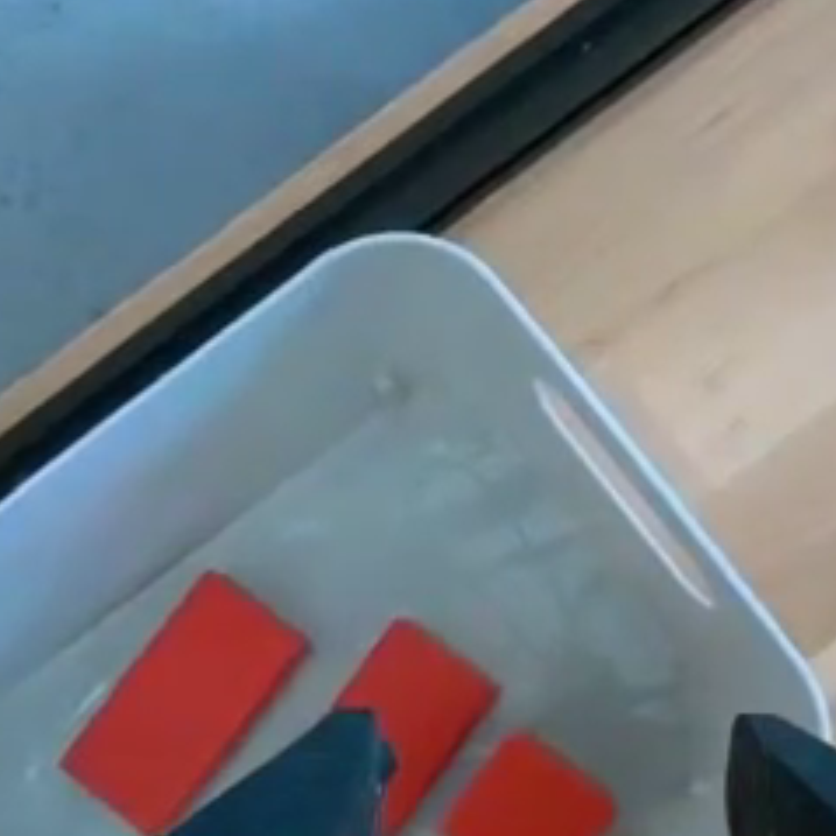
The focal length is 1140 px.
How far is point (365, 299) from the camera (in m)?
0.235
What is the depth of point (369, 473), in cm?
28.9
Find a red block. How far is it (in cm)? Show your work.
Pixel: (159, 736)
Edges: (108, 802), (261, 606)
Size in the image = sqrt((261 - 108)**2 + (802 - 606)**2) = 249 px
True size ~ 5.9 cm
Depth = focal length * true size / size in the image = 1140 * 5.9 / 249 = 27.0 cm
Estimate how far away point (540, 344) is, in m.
0.223
